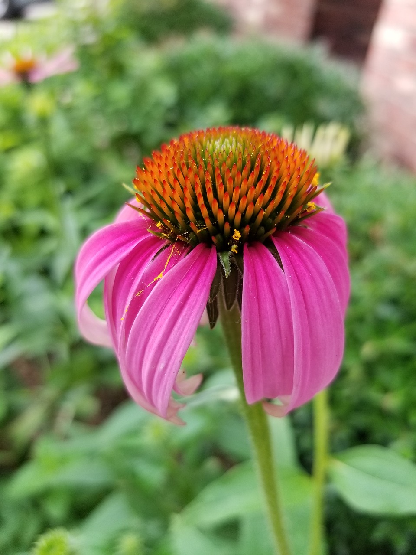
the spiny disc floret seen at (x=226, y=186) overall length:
34 mm.
